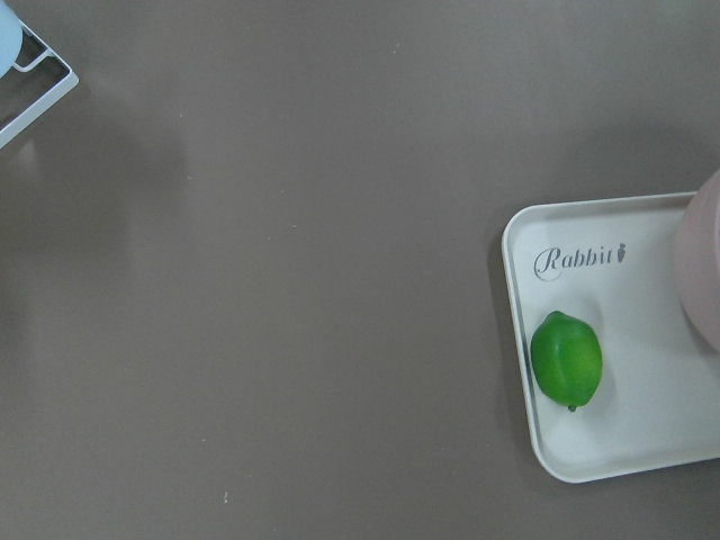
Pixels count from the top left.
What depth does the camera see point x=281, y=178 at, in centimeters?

42.3 cm

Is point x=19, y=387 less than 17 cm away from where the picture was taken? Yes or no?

no

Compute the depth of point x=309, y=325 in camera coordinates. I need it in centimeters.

40.8 cm

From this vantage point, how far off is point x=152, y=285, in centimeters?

39.6 cm

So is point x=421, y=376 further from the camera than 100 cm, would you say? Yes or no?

no

